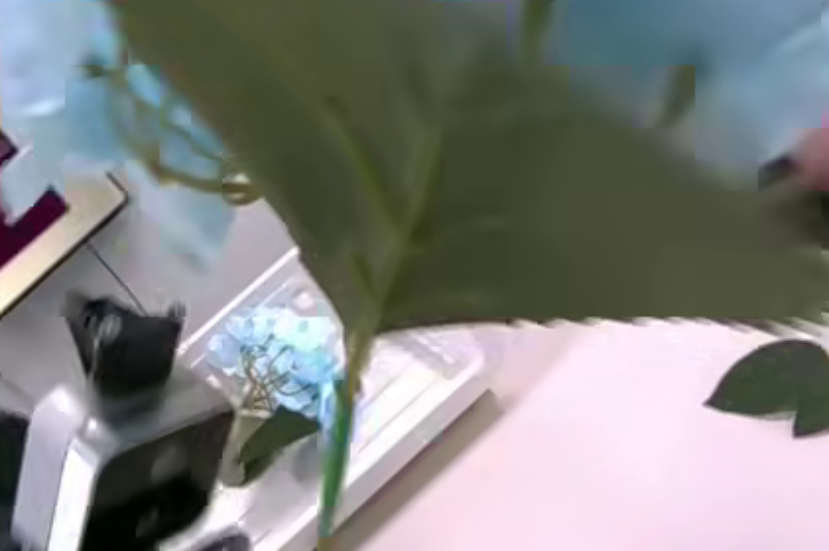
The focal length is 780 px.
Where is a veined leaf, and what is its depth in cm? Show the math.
Position in the image: (770, 380)
Edge pixels: (743, 414), (797, 341)
Size in pixels = √((797 − 743)² + (414 − 341)²) = 91 px
Real size ≈ 5.5 cm
Distance from the camera = focal length × real size ÷ size in pixels = 780 × 5.5 ÷ 91 = 47.1 cm
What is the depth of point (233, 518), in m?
0.68
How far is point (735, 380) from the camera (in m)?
0.48
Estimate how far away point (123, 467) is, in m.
0.17
